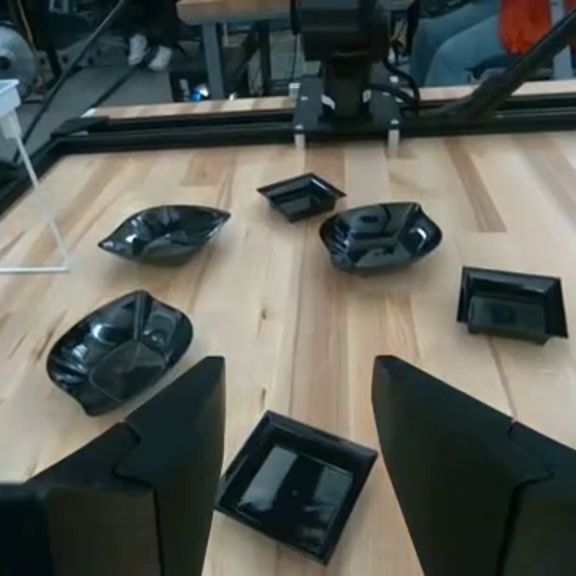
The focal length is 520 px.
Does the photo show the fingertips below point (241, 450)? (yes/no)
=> No
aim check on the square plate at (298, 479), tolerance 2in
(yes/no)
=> No
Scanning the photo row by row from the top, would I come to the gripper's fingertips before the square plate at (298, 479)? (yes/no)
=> Yes
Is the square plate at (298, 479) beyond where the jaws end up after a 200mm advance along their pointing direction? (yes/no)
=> No
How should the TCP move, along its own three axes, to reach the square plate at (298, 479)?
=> 0.4in right / 4.6in down / 4.3in forward
